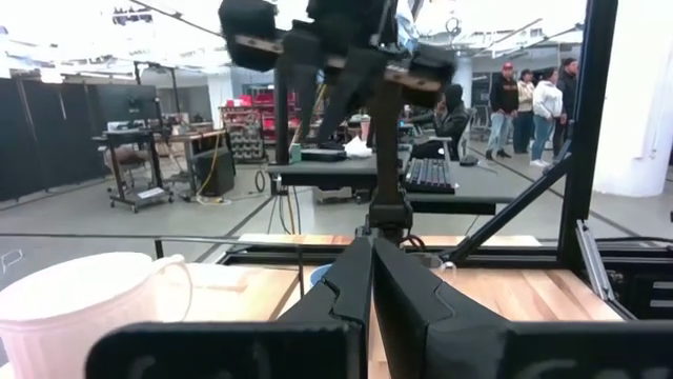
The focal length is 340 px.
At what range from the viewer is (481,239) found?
69.9 centimetres

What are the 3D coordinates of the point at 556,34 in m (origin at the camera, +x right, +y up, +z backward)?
(2.690, 1.965, -4.167)

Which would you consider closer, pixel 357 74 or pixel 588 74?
pixel 357 74

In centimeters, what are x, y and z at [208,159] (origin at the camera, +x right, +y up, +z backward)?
(-164.8, 42.5, -428.5)

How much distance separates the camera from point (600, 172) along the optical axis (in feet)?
11.590

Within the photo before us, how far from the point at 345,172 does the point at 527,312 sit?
2.084 ft

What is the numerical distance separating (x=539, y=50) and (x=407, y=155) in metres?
4.072

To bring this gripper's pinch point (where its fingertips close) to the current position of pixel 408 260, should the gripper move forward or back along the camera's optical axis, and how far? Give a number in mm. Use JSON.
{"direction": "back", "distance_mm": 24}

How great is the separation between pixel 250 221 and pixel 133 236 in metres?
1.067

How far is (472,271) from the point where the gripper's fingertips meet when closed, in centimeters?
64.8

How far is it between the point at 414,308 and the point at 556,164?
0.699 m

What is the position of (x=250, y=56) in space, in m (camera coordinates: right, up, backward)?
(-0.076, 0.118, -0.293)

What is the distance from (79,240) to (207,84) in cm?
261.4

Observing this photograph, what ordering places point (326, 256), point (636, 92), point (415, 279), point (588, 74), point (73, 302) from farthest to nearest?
point (636, 92) > point (326, 256) > point (588, 74) > point (73, 302) > point (415, 279)

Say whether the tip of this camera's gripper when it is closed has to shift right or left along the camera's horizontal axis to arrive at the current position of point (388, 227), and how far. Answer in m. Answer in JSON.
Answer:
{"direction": "right", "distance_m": 0.093}

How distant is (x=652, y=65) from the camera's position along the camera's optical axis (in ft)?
10.233

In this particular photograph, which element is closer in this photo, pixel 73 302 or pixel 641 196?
pixel 73 302

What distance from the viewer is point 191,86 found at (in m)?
4.731

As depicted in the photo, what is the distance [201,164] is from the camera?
4.239 m

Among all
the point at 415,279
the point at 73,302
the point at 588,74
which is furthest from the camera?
the point at 588,74

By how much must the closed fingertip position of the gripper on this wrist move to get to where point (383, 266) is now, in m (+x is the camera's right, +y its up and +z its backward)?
(0.001, 0.001, 0.025)

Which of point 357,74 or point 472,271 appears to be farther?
point 472,271

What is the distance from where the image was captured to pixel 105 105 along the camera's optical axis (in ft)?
12.728

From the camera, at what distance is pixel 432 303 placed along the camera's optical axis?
6.4 cm

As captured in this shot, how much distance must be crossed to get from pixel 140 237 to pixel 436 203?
2.995m

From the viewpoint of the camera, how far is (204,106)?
4785 millimetres

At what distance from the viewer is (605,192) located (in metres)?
3.594
